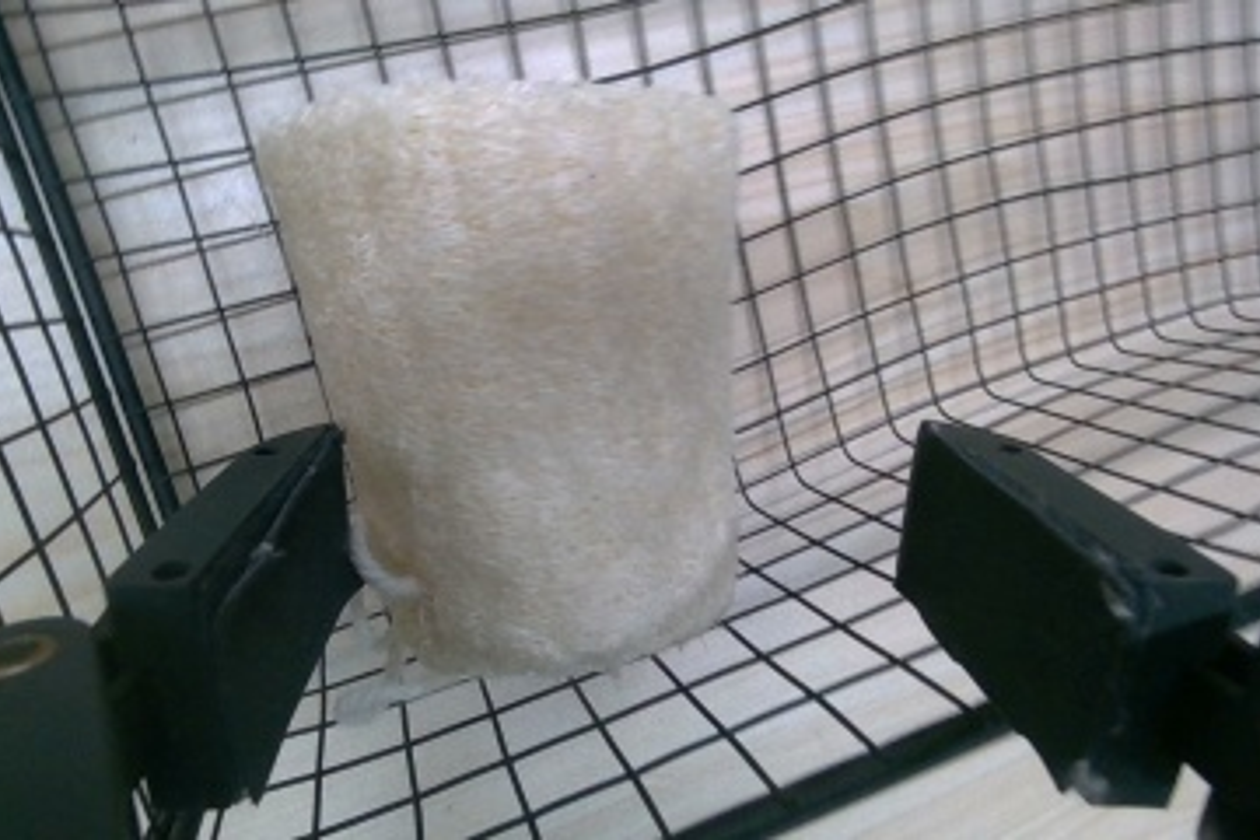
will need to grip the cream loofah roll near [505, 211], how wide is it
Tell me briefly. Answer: 4.5 centimeters
